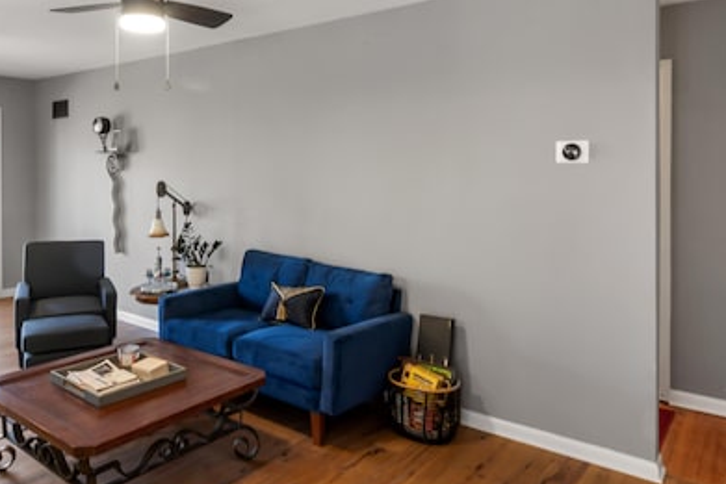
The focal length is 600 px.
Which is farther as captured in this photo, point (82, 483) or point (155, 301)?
point (155, 301)

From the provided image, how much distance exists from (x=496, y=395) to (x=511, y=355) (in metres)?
0.26

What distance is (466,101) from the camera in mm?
3484

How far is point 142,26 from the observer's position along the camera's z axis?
2572 millimetres

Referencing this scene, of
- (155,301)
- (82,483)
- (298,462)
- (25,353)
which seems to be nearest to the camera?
(82,483)

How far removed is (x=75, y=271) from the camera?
4403mm

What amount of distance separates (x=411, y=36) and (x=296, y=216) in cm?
146

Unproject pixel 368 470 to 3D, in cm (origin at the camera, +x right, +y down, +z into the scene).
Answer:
(2, 113, 296)

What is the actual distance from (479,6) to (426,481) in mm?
2537

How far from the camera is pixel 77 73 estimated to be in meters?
6.04

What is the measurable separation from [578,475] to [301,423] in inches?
58.0

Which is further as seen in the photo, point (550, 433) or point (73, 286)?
point (73, 286)

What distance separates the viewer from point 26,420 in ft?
7.64

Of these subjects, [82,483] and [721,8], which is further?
[721,8]

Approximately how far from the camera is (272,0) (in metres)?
3.57

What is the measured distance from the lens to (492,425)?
3.49m

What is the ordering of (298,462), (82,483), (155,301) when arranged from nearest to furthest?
(82,483) → (298,462) → (155,301)

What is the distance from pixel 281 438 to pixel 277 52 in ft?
8.79

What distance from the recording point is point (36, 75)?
6164 millimetres

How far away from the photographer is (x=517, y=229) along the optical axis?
3.37 metres

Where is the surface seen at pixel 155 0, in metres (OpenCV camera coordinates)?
(-0.90, -1.04, 2.52)

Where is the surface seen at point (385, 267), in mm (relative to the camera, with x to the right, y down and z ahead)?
(131, 167, 3863)

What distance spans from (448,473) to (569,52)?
220 cm
